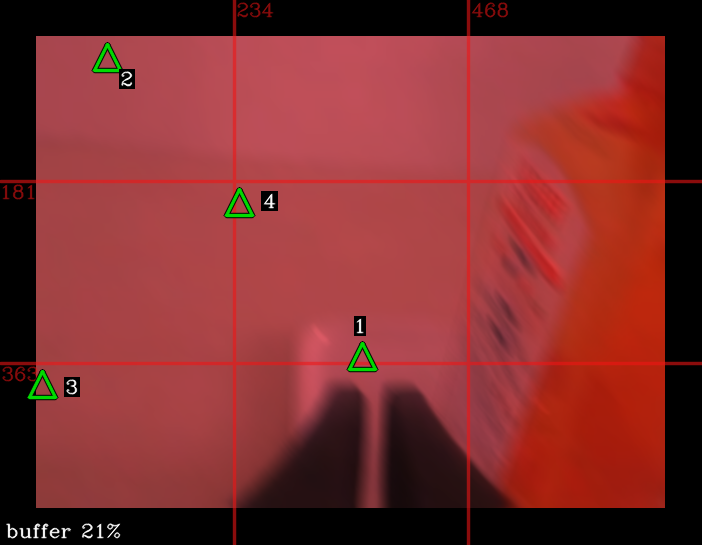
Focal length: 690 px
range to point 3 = 39.1cm
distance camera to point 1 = 43.4cm
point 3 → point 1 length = 18.2cm
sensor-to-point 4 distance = 60.3cm
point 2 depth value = 62.8cm
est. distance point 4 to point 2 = 17.8cm
